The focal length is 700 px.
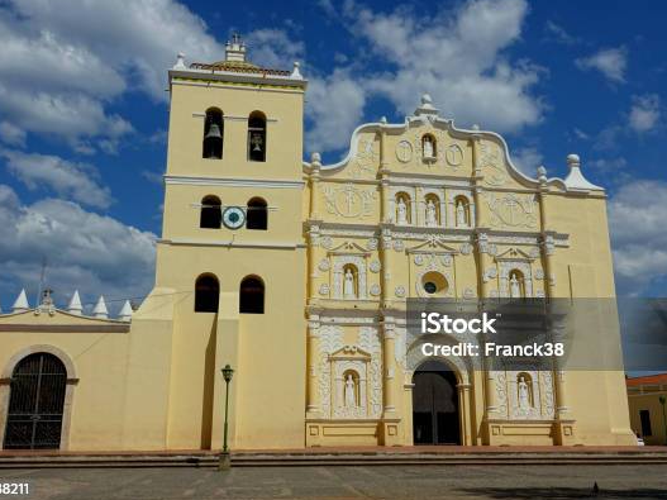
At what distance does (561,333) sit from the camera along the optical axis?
78.4 ft

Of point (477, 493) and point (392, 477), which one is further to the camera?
point (392, 477)

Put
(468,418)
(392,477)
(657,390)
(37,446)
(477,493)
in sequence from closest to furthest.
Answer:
(477,493)
(392,477)
(37,446)
(468,418)
(657,390)

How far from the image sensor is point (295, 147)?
2300cm

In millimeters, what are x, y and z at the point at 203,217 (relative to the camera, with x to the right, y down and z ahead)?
(-4126, -1043, 22204)

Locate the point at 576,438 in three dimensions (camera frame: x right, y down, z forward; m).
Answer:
(7.88, 6.11, 22.72)

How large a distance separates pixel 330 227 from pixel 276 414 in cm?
658

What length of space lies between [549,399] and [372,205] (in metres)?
8.75

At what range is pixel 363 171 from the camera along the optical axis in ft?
79.9

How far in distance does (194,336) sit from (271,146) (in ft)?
22.0

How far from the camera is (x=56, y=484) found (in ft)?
42.6

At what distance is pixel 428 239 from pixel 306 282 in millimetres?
4470

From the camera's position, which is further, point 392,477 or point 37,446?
point 37,446

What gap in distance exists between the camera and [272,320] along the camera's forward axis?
21.0m

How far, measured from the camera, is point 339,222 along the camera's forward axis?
23.6 meters

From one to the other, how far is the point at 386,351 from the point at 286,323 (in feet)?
11.7

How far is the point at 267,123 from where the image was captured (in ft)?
75.9

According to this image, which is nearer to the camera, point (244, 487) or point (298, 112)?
point (244, 487)

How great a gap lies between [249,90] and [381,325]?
8.92 metres

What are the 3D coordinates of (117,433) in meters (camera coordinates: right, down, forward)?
(-5.90, 5.00, 19.15)

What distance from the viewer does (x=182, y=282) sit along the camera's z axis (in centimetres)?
2099

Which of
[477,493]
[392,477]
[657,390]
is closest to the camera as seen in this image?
[477,493]

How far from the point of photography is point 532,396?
76.1 ft
